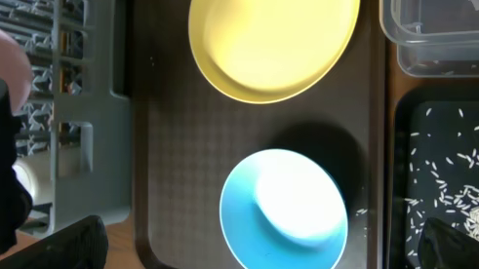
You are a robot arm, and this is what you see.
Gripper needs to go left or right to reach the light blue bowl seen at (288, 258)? right
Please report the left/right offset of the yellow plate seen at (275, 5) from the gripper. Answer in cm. 1.6 cm right
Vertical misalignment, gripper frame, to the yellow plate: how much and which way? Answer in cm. 5.2 cm up
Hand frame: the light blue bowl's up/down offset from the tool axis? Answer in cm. 16.9 cm down
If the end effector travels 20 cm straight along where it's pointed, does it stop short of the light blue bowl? no
